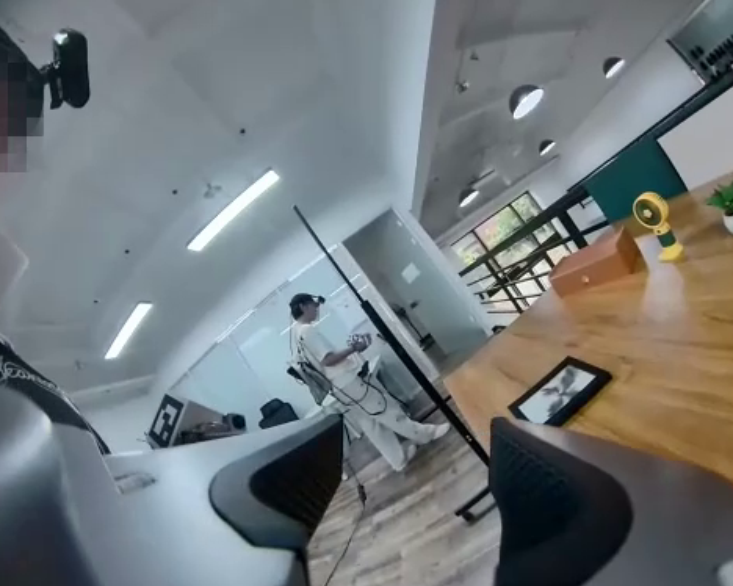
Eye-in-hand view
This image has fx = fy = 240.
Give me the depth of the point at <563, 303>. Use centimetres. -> Approx. 52.4 centimetres.
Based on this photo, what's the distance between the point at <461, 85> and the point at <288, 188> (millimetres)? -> Approx. 2739 millimetres.
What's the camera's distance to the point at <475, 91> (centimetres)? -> Approx. 278.9 centimetres.
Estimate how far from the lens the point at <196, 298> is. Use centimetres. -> Approx. 363.1 centimetres.
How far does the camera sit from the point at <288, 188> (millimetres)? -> Approx. 3219 millimetres.
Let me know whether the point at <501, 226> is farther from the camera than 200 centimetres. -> Yes.
